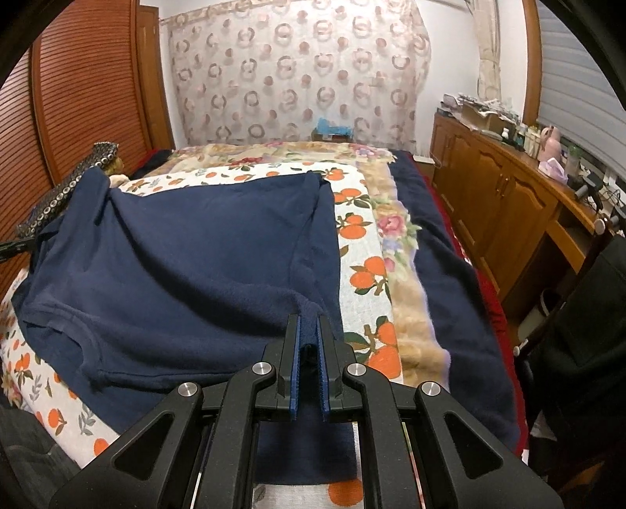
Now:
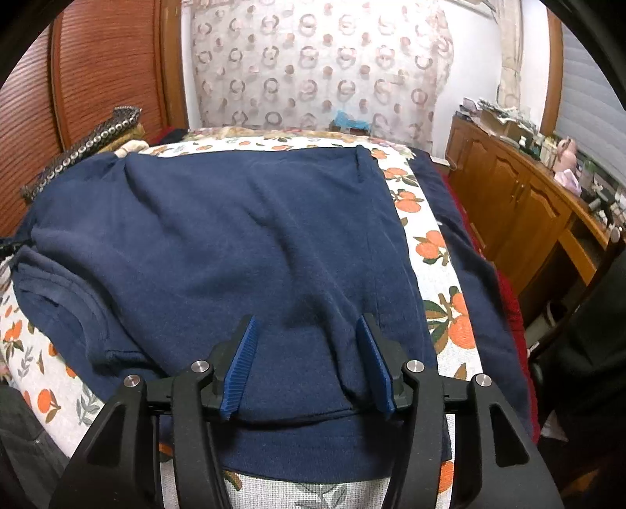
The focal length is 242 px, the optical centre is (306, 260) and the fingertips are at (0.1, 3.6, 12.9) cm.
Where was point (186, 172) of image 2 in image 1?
[159, 209]
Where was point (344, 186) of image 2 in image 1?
[283, 221]
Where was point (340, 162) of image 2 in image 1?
[290, 191]
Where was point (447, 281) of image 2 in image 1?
[376, 311]
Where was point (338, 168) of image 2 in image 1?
[284, 199]
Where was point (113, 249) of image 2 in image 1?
[103, 286]
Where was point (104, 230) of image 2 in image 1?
[94, 269]
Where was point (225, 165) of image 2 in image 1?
[190, 201]
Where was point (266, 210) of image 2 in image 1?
[215, 249]
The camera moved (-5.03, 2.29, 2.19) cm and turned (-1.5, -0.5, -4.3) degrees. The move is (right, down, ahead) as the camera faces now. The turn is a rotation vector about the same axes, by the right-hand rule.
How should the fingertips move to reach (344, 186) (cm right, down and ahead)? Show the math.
In image 1: (283, 221)
Lens distortion: small
Without the rotation = (283, 221) rotated by (1.5, 0.5, 4.3) degrees = (288, 213)
Parallax in x = 288 - 344 = -56 px
Pixels from centre = 288 - 306 = -18 px
Depth = (focal length × move right - pixels from centre × move ahead) / parallax = (242 × (-5.03) - (-18) × 2.19) / (-56) = (-1217.26 - (-39.42)) / (-56) = -1177.84 / (-56) = 21.0 cm
Right of the camera ≈ 3.5 cm
Down from the camera ≈ -6.7 cm
From the fingertips = (right, down, depth) - fingertips = (3.5, -6.7, 21.0) - (0.1, 3.6, 12.9) = (3.4, -10.3, 8.1) cm
Between the fingers? no
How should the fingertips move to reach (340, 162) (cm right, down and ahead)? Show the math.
In image 1: (290, 191)
Lens distortion: too large to triangulate
Depth ≈ 27.4 cm
Right of the camera ≈ 4.2 cm
Down from the camera ≈ -11.9 cm
From the fingertips = (right, down, depth) - fingertips = (4.2, -11.9, 27.4) - (0.1, 3.6, 12.9) = (4.1, -15.5, 14.5) cm
Between the fingers? no
